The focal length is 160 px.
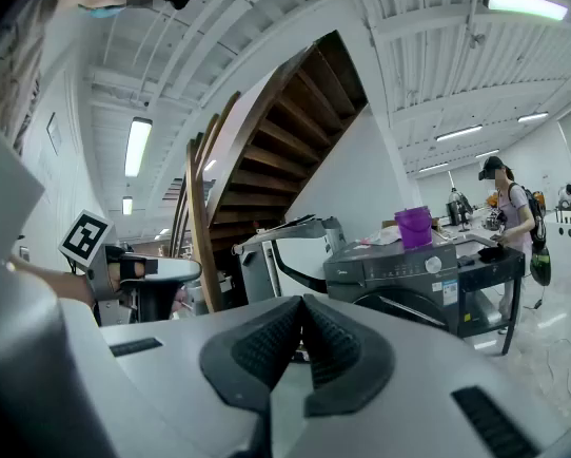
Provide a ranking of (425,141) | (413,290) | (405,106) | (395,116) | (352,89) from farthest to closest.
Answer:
1. (425,141)
2. (395,116)
3. (405,106)
4. (352,89)
5. (413,290)

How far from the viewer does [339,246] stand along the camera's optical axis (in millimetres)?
1691

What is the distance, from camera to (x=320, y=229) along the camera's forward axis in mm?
1168

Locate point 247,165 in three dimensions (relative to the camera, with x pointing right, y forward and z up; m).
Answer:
(-0.397, 1.523, 0.635)

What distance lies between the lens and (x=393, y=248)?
659 millimetres

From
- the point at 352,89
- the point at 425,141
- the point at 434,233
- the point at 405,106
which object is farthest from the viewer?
the point at 425,141

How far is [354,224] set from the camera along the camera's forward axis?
191.3cm

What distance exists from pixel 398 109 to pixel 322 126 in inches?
57.88

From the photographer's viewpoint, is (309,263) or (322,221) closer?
(309,263)

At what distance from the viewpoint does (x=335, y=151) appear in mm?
1959

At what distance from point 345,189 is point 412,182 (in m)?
4.365

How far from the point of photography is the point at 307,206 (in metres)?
2.300

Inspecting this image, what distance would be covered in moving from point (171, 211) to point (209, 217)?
3.066 m

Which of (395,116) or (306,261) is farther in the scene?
(395,116)

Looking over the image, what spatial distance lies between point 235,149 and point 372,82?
1.565 metres

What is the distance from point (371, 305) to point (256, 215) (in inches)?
75.00

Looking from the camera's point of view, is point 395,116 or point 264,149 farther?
point 395,116

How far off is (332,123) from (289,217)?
148.8cm

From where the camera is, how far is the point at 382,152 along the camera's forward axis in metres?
1.621

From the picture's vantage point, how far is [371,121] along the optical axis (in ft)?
5.373

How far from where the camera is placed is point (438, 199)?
383.8 centimetres

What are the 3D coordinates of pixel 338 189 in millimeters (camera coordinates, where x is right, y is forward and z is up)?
(706, 1997, 528)

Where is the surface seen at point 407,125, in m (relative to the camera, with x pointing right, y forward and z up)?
(2.194, 2.060, 1.904)
